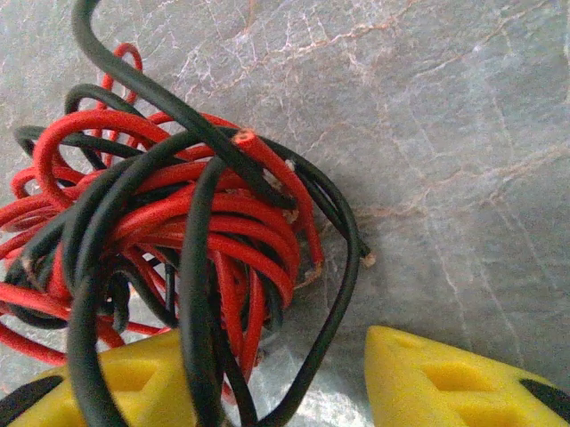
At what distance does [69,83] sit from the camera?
0.200 m

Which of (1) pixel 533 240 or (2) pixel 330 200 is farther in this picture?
(2) pixel 330 200

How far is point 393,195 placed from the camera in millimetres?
94

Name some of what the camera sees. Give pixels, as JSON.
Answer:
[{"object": "cables", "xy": [178, 222]}]

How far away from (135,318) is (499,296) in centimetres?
13.9

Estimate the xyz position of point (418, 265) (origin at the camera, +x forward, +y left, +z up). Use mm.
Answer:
(89, -33, -14)

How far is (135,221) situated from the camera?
0.220ft

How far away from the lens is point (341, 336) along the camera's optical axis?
99 mm

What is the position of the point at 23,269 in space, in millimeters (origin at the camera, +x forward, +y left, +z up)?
(73, 56, -13)

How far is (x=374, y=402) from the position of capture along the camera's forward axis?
85 millimetres

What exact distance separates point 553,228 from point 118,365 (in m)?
0.096

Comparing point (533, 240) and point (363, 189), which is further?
point (363, 189)

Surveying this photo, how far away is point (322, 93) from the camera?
0.353 feet

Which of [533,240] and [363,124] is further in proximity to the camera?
[363,124]

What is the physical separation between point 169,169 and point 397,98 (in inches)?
2.48

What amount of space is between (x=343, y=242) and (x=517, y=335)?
4.6 centimetres

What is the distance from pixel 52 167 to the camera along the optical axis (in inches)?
2.99

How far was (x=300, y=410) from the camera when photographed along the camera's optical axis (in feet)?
0.344
